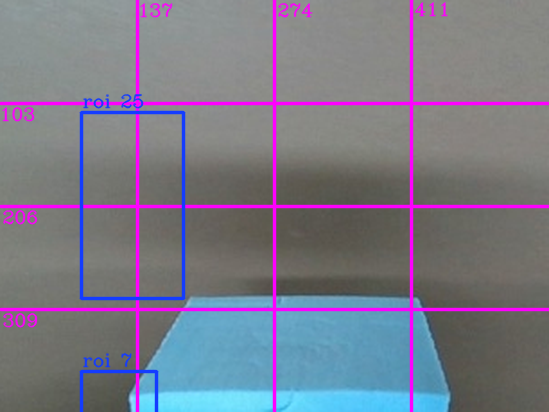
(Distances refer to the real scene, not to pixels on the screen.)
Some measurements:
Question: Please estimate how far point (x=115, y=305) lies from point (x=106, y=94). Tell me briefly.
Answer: Best guess: 7.1 cm.

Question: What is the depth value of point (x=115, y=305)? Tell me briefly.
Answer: Estimated at 24.1 cm.

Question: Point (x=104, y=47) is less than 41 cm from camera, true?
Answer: yes

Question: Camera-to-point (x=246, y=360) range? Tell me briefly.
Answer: Roughly 15.5 cm.

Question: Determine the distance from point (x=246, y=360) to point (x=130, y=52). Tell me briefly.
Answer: Straight line: 11.6 cm.

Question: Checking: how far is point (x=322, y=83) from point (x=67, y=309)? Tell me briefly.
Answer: 11.4 cm or so.

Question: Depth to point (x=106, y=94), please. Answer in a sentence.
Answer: I'd say 22.7 cm.

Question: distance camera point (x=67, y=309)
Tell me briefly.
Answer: Approximately 24.0 cm.

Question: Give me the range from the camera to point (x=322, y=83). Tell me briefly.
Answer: About 22.8 cm.

